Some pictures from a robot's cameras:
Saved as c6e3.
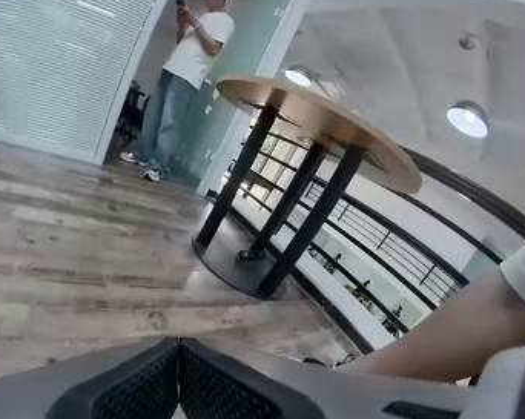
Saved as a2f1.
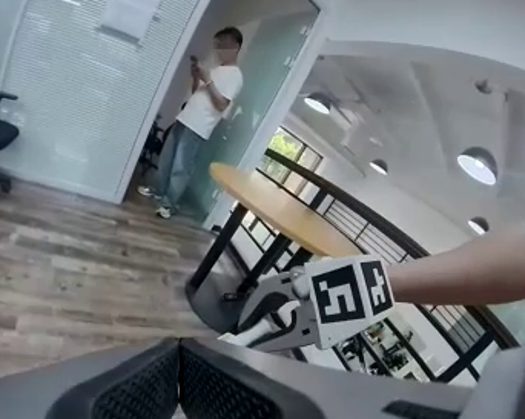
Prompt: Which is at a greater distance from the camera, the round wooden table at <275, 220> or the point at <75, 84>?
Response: point at <75, 84>

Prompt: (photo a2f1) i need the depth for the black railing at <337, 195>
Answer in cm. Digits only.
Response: 171

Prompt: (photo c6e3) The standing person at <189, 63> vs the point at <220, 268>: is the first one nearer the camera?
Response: No

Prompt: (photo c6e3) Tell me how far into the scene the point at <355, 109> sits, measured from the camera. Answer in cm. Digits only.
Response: 563

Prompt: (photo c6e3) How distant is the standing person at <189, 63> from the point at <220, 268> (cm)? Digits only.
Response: 145

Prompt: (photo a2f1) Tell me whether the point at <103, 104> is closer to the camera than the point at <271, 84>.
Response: Yes

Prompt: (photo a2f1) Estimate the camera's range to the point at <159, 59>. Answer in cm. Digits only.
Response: 136

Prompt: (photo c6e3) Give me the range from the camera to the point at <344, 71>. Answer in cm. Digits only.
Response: 504

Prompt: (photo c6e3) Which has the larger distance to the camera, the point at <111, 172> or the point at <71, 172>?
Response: point at <111, 172>

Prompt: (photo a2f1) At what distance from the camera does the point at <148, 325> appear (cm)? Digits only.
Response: 91

